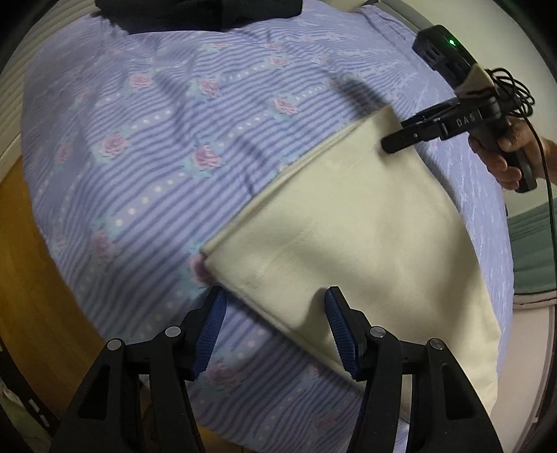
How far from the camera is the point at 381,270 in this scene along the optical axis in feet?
0.476

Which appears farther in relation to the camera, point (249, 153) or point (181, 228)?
point (249, 153)

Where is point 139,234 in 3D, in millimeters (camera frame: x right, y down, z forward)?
(-78, -1, 104)

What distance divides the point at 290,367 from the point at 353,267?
8.0cm

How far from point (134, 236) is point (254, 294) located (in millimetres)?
76

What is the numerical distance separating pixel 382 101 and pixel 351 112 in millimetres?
91

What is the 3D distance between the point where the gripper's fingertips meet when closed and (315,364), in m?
0.062

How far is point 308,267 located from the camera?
125 mm

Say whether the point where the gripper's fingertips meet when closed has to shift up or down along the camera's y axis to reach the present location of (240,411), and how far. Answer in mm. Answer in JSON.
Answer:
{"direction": "down", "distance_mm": 80}

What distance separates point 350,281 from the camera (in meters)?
0.134

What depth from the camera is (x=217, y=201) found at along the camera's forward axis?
12.6 centimetres

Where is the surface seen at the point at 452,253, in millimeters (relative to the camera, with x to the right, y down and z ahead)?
(190, 17, 173)

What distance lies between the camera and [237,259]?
4.45 inches

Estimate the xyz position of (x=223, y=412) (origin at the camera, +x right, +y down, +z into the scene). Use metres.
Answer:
(-0.034, 0.115, 0.102)

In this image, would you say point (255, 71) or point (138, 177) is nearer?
point (138, 177)

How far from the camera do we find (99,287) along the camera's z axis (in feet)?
0.309

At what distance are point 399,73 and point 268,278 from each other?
535 mm

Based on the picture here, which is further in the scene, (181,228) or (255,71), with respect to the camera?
(255,71)

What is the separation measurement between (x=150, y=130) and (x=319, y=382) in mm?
217

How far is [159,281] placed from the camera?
0.107 m

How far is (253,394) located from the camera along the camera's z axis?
0.112 m

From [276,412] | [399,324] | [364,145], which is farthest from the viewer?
[364,145]

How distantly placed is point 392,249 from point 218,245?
13.3 cm

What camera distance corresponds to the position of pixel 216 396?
10.4cm

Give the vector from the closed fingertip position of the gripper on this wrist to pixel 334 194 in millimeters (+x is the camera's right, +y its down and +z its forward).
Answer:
(40, -64, 12)

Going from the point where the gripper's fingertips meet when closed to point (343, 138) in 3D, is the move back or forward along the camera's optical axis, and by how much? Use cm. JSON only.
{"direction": "forward", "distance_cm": 3.0}

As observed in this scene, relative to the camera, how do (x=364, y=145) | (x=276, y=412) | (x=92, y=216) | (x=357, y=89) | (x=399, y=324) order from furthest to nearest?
(x=357, y=89) → (x=364, y=145) → (x=399, y=324) → (x=276, y=412) → (x=92, y=216)
